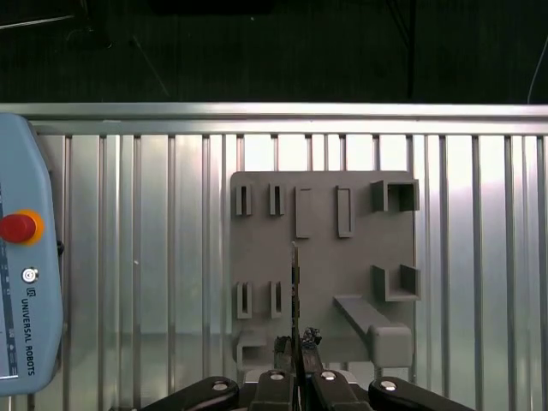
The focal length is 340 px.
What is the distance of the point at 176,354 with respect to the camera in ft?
1.266

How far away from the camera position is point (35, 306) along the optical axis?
0.347m

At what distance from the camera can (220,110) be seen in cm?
39.2

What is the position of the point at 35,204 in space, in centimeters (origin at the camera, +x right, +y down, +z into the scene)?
(-24.8, -0.5, 34.9)

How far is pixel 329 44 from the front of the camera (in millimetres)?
1219

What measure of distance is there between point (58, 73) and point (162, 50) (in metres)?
0.378

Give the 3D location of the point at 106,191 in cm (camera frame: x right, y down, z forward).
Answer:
(-19.2, -2.0, 38.6)

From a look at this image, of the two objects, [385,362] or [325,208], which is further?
[325,208]

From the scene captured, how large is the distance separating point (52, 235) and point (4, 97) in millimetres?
1189

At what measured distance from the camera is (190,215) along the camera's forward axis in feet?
1.274

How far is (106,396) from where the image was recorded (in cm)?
38.5

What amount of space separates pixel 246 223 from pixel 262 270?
0.055m

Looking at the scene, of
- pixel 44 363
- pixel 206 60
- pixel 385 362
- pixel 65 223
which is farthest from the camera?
pixel 206 60

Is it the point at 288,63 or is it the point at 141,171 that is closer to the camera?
the point at 141,171

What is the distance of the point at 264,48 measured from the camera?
47.75 inches

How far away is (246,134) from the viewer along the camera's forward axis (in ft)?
1.292

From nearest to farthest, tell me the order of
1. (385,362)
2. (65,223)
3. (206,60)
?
(385,362)
(65,223)
(206,60)

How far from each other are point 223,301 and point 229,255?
54 mm

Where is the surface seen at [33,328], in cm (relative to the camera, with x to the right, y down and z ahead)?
(-24.9, 12.4, 34.7)

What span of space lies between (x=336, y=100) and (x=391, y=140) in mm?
878

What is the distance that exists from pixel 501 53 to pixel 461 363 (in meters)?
1.300

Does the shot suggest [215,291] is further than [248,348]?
Yes

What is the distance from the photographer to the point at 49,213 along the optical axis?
35.2 centimetres
